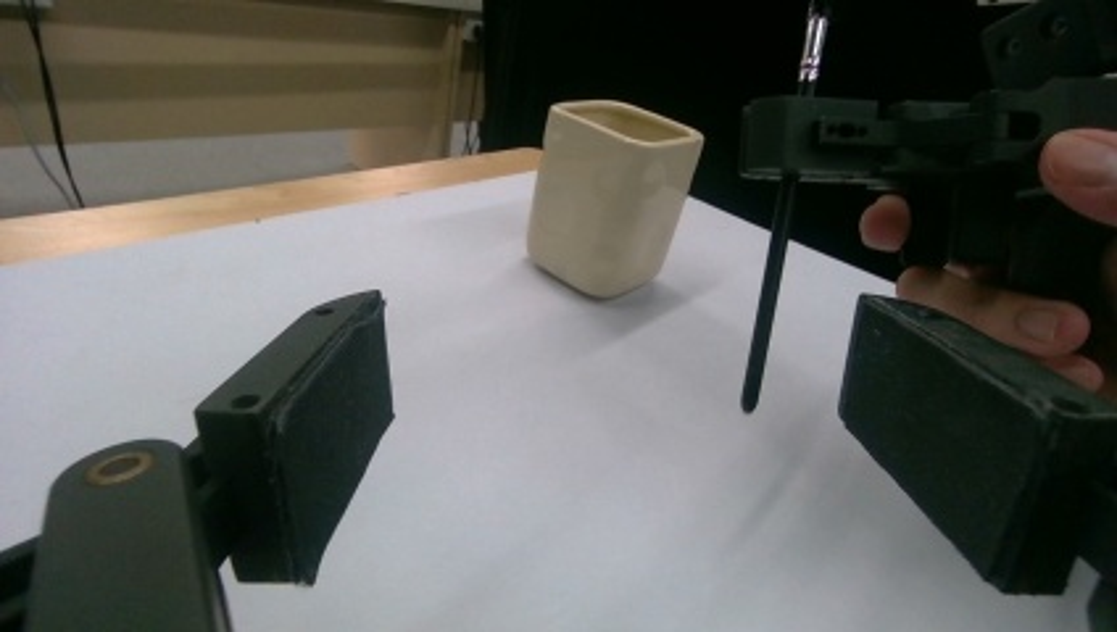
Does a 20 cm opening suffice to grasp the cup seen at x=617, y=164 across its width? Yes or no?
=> yes
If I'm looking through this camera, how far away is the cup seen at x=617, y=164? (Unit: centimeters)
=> 33
